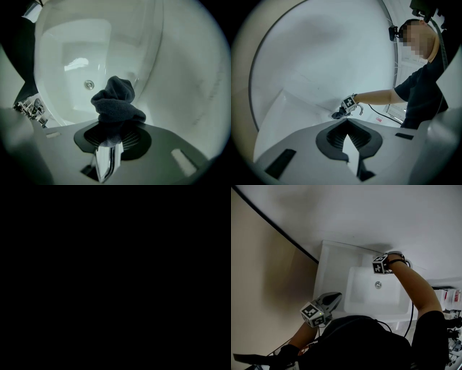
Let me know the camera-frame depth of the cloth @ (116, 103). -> Roughly 8 cm
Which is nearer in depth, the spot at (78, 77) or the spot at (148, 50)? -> The spot at (148, 50)
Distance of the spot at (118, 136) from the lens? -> Roughly 8 cm
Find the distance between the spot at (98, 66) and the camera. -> Roughly 27 cm
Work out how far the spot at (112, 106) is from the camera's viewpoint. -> Roughly 8 cm
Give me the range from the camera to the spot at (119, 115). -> Roughly 8 cm
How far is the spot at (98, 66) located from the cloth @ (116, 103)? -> Roughly 26 cm
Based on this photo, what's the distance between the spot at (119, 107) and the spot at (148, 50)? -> Roughly 27 cm
